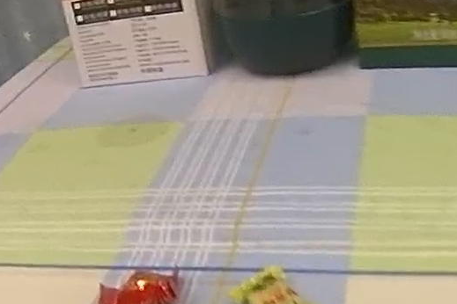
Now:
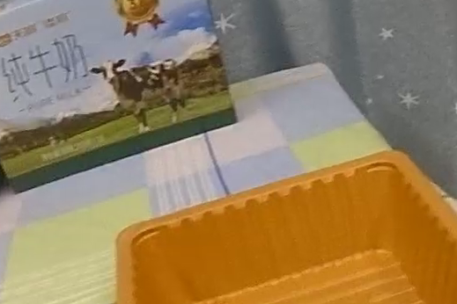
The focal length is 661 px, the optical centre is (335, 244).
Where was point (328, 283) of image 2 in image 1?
out of view
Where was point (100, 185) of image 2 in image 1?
out of view
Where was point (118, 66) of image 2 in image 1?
out of view
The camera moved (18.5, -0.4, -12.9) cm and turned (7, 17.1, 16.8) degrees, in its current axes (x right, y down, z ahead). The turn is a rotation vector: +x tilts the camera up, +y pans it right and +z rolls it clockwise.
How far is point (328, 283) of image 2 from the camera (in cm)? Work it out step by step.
Same point in image 1: out of view, so can't triangulate
Depth ≈ 47.3 cm
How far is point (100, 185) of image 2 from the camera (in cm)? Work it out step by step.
Same point in image 1: out of view, so can't triangulate
Depth ≈ 66.5 cm
